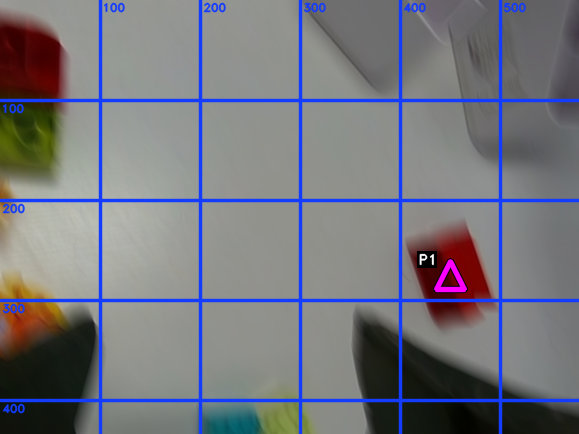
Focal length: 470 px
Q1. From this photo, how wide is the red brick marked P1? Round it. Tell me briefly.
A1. Best guess: 0.05 meters.

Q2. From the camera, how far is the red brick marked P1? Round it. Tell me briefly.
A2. The depth is 0.36 meters.

